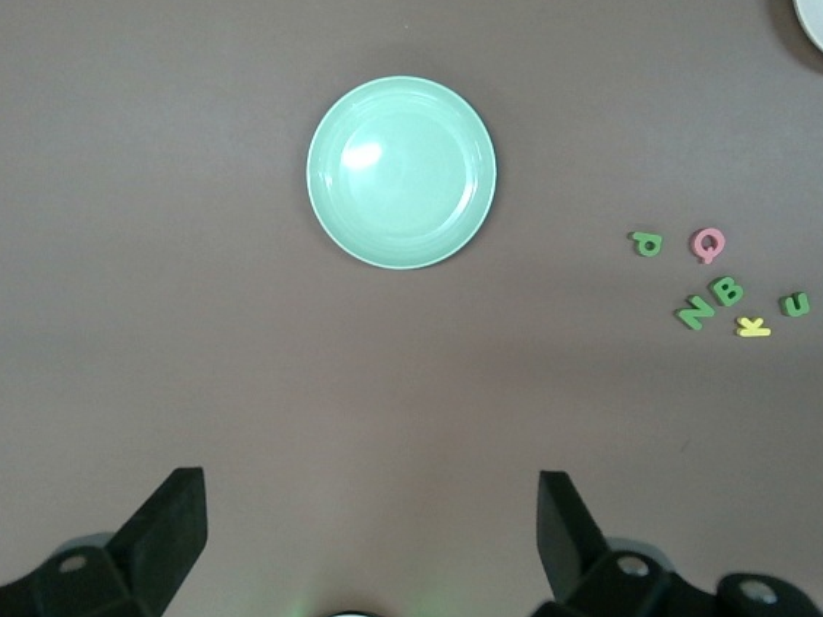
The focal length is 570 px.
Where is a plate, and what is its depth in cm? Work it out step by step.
Position in the image: (399, 155)
Edge pixels: (402, 76), (402, 269)
Size in pixels = 269 - 76 = 193 px
Actual size ~ 20.0 cm
Distance from the camera = focal length * actual size / size in pixels = 570 * 20.0 / 193 = 59.1 cm
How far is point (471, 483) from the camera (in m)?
0.675
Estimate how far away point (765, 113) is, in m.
0.599
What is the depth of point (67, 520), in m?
0.697
